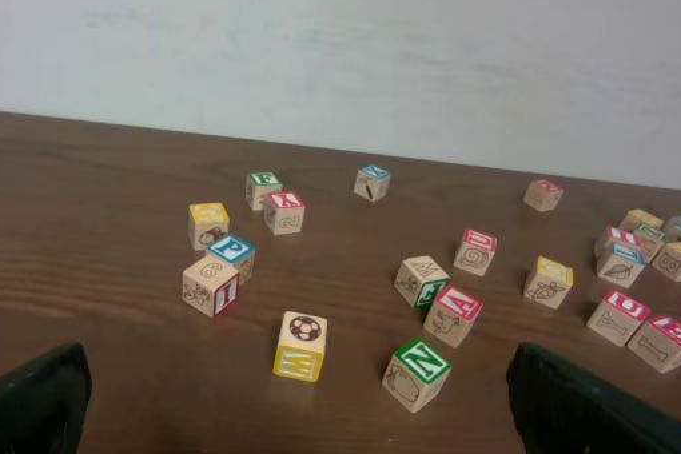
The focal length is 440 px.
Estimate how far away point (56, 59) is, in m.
0.543
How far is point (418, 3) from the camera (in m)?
0.536
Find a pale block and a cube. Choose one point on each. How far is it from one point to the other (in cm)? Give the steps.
Pale block: at (620, 314), depth ≈ 35.4 cm
Cube: at (664, 342), depth ≈ 33.6 cm
Gap in the image plane ≈ 2.8 cm
Depth gap = 35.4 - 33.6 = 1.8 cm
Straight-line distance = √(gap in the image plane² + depth gap²) = √(2.8² + 1.8²) = 3.3 cm
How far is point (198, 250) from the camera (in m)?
0.384
